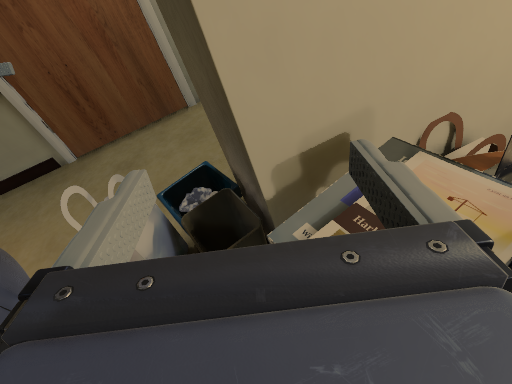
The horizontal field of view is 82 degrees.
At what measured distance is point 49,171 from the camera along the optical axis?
6.058ft

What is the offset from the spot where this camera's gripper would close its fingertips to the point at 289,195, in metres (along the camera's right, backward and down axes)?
(0.074, -0.449, 0.019)

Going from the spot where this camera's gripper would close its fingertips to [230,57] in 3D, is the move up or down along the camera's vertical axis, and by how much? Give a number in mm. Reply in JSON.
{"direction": "up", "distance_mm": 171}

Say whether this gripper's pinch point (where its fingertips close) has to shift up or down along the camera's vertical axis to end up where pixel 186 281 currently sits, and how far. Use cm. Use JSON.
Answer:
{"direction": "down", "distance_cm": 3.4}

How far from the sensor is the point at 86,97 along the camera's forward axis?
5.557 ft

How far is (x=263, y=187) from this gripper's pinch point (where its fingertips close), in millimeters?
406

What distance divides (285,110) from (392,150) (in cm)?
18.2

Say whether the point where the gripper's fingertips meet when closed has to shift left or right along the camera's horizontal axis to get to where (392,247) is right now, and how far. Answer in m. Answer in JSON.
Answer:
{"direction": "right", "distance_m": 0.037}

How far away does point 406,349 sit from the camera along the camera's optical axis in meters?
0.050

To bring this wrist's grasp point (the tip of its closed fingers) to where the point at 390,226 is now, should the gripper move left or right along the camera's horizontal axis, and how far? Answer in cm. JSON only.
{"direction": "right", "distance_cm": 5.8}

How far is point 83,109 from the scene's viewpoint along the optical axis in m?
1.725

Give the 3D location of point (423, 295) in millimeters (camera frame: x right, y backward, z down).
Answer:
(34, -60, 21)

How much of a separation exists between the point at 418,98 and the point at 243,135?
1.239 feet

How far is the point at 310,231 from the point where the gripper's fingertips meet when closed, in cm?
25.7

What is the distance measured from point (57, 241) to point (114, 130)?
31.48 inches

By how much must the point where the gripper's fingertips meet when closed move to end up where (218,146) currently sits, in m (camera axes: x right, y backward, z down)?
(-0.195, -1.381, -0.229)

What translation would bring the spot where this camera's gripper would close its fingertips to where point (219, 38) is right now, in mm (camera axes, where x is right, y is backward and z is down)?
(-44, -215, -187)

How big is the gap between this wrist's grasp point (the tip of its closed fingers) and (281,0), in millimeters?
324

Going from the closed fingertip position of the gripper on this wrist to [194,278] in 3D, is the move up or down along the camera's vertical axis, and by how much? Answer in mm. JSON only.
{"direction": "down", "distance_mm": 33}

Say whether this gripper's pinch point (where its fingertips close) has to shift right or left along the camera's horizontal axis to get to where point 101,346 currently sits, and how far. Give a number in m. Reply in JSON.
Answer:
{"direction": "left", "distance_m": 0.027}
